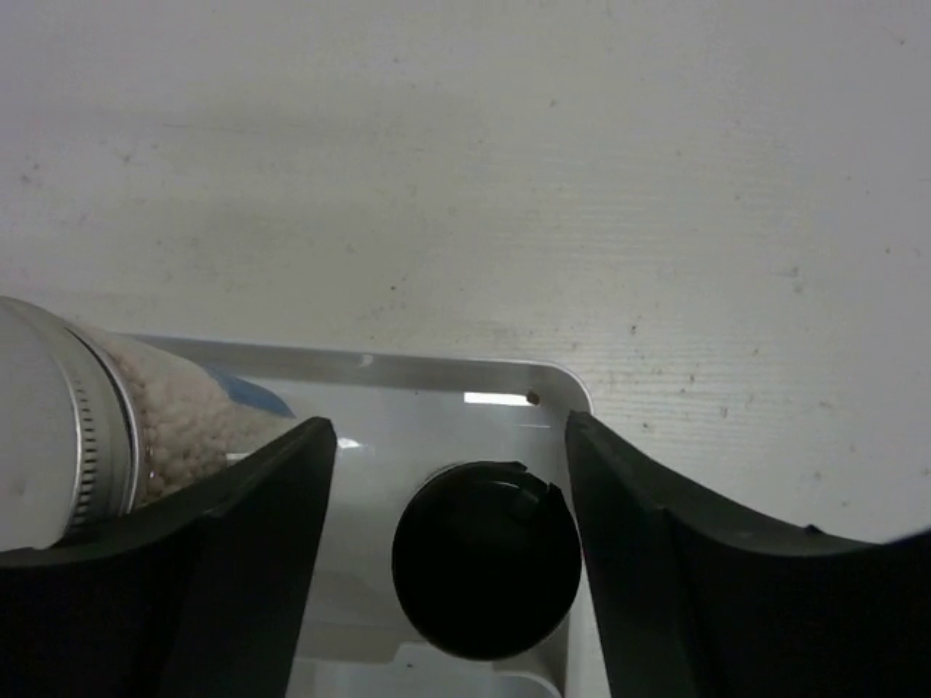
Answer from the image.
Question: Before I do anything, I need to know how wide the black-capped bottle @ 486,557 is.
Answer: 42 millimetres

